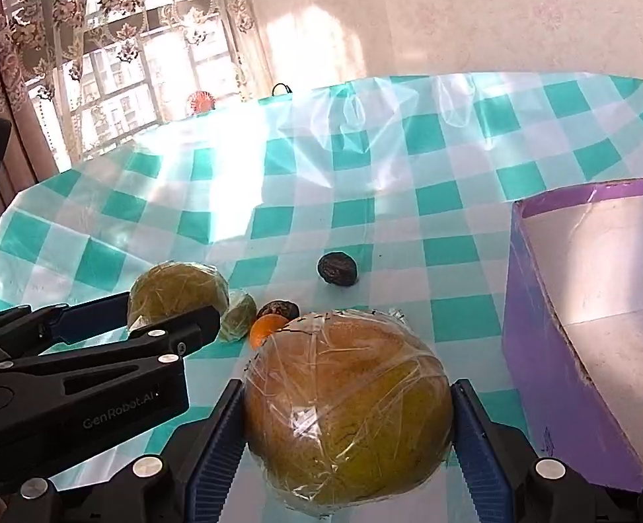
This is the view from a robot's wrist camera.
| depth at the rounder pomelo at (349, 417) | 0.088 metres. |
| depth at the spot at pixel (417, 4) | 0.909 metres. |
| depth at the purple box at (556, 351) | 0.147 metres. |
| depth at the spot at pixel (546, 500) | 0.058 metres. |
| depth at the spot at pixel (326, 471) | 0.086 metres. |
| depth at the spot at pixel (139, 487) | 0.063 metres. |
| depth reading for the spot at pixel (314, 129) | 0.585 metres. |
